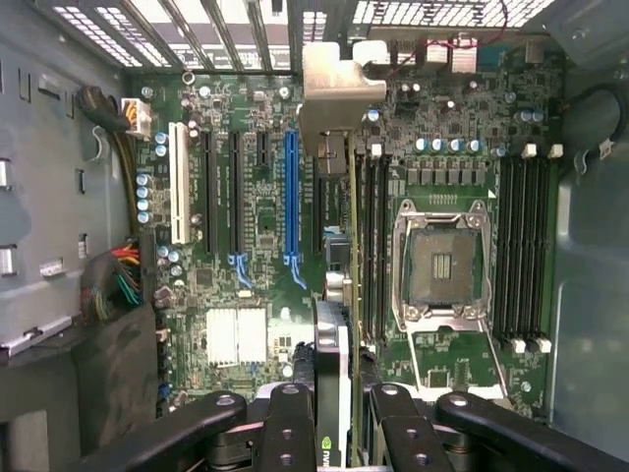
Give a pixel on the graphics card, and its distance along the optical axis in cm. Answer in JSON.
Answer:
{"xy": [330, 345], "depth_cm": 13.0}

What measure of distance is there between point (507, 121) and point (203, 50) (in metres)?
0.226

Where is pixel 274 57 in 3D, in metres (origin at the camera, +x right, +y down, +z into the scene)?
(-0.026, -0.121, 0.255)

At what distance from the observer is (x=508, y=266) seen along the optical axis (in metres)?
0.303

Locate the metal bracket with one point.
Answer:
(334, 93)

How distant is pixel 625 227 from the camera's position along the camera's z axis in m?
0.241

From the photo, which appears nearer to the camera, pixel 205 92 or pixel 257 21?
pixel 257 21

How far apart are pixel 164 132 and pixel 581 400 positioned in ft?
1.186

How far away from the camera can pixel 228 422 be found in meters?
0.091

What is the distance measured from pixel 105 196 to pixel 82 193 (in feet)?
0.092

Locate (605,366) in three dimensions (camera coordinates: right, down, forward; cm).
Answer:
(19.4, 8.4, 25.5)

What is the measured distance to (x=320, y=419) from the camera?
128mm

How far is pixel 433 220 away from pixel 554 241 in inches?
3.94

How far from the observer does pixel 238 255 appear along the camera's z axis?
11.23 inches

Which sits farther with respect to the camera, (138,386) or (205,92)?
(205,92)

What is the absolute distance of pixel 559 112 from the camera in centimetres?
29.2

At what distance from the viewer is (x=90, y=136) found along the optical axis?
0.788 ft

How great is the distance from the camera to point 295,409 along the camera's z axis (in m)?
0.095

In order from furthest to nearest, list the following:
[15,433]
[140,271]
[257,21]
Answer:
[140,271], [257,21], [15,433]
